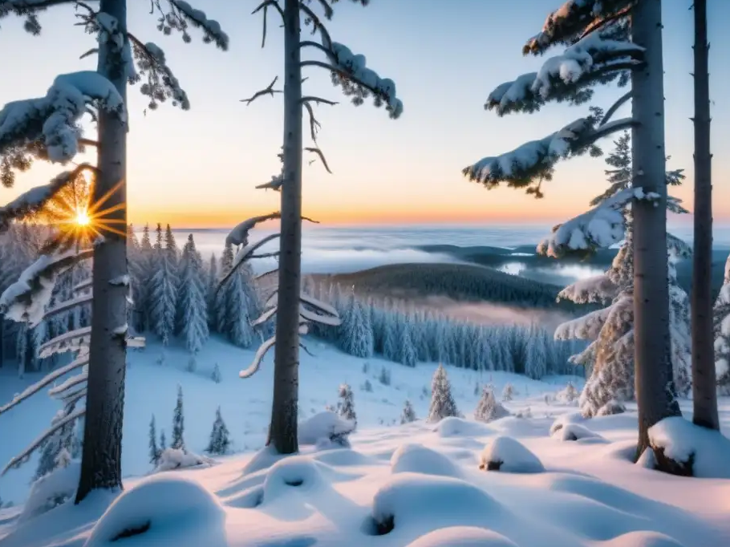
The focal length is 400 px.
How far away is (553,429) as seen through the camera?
27.5ft

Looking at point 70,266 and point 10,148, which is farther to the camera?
point 70,266

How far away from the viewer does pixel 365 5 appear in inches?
274

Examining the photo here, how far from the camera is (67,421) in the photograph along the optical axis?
6.41 m

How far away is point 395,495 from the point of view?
3365mm

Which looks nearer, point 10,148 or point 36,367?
point 10,148

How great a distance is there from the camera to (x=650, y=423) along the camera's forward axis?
5336 millimetres

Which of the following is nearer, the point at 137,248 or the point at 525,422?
the point at 525,422

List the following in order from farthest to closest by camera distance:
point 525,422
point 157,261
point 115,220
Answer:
point 157,261 → point 525,422 → point 115,220

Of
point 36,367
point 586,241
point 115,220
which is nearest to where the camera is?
point 586,241

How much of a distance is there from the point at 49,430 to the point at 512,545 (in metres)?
7.22

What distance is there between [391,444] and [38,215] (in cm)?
735

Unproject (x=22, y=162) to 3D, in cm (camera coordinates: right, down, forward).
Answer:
(-448, -146, 534)

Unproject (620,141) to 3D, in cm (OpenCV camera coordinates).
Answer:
(909, -469, 1363)

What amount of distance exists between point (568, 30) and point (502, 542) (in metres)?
6.26

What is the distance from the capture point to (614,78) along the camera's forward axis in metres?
6.75

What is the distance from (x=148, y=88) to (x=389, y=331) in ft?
237

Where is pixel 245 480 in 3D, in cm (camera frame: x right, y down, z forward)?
(-168, 293, 574)

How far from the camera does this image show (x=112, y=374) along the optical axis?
5911 mm

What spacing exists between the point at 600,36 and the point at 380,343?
74702 mm

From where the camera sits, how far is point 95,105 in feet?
17.5

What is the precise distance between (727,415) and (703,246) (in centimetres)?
679

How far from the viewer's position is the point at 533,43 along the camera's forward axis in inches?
226
